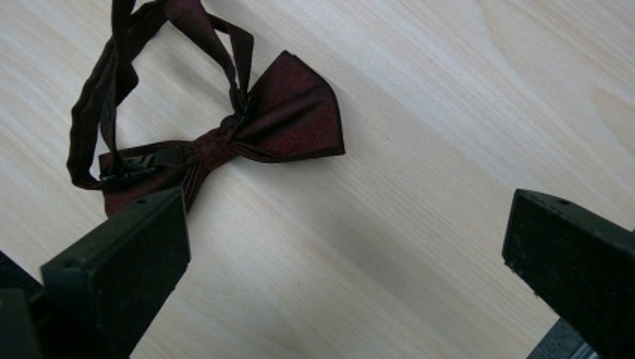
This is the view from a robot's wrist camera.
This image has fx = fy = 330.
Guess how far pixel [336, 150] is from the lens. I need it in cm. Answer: 14.2 centimeters
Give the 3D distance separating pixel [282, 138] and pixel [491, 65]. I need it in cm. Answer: 11.1 centimeters
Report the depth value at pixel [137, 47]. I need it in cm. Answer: 16.6 centimeters
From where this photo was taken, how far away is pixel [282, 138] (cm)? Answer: 14.7 centimeters
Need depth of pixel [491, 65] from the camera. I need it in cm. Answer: 16.2 centimeters
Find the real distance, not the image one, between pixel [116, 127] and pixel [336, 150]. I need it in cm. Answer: 11.7 centimeters
